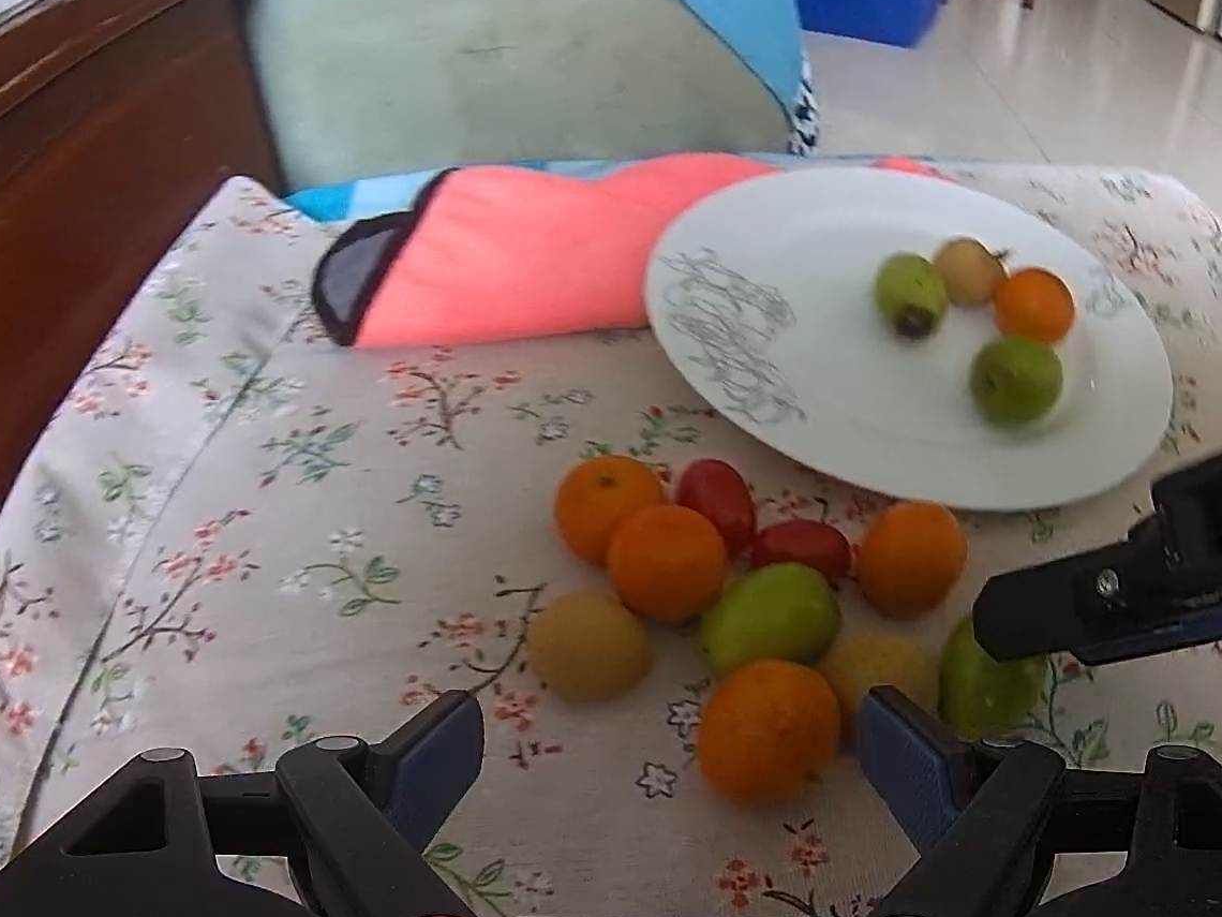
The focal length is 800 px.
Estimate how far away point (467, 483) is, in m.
0.252
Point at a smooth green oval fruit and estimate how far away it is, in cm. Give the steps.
Pixel: (777, 614)
Opposite edges: (701, 626), (839, 607)
Size in pixels = √((839 - 701)² + (626 - 607)²) = 139 px
Real size ≈ 3.4 cm
Depth = focal length × real size / size in pixels = 800 × 3.4 / 139 = 19.6 cm
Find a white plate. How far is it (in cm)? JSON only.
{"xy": [759, 299], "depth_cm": 29.6}
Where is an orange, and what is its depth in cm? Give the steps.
Pixel: (771, 720)
Opposite edges: (768, 660), (768, 801)
Size in pixels = 801 - 660 = 141 px
Real size ≈ 3.2 cm
Depth = focal length × real size / size in pixels = 800 × 3.2 / 141 = 18.2 cm
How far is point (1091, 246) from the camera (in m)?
0.354
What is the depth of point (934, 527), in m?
0.203
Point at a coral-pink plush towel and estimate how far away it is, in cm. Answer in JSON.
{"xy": [497, 251], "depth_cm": 30.1}
